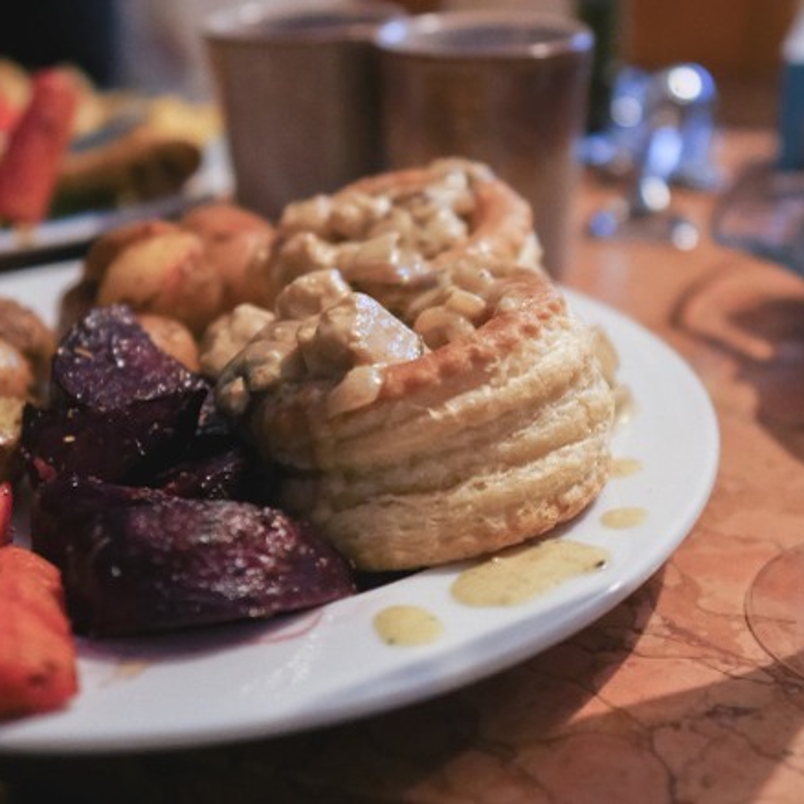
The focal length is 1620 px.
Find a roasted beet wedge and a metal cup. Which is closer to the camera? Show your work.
Roasted beet wedge: at (177, 557), depth ≈ 34.8 cm
Metal cup: at (492, 103), depth ≈ 57.8 cm
Comparison: 34.8 < 57.8
Answer: roasted beet wedge
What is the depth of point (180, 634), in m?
0.347
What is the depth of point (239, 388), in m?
0.390
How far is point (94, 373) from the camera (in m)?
0.418
